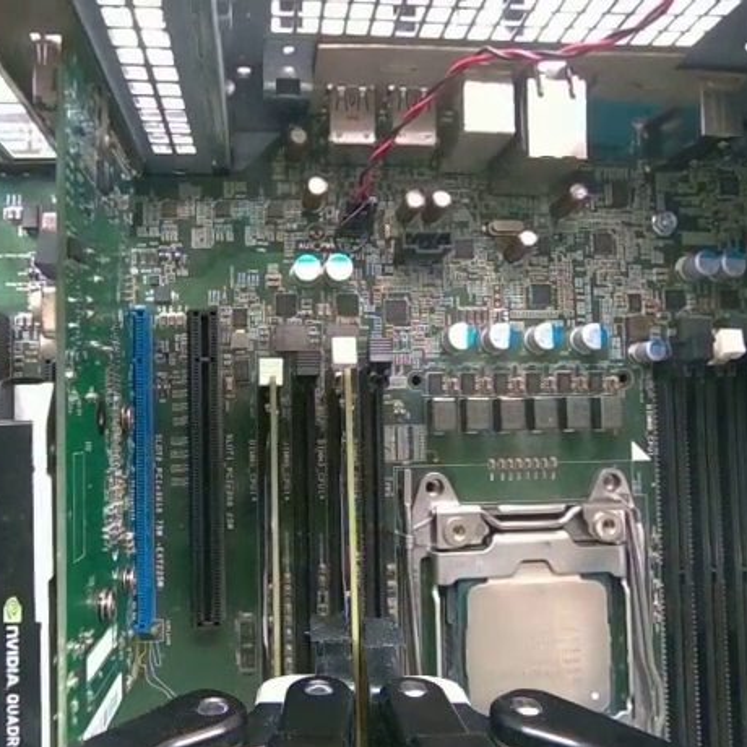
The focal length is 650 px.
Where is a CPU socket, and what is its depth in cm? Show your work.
Location: (535, 609)
Opposite edges: (409, 605), (648, 599)
Apparent size = √((648 − 409)² + (605 − 599)²) = 239 px
Real size ≈ 7.4 cm
Distance from the camera = focal length × real size / apparent size = 650 × 7.4 / 239 = 20.1 cm
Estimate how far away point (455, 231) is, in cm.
19.9
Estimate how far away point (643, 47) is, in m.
0.167
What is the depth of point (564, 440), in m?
0.198
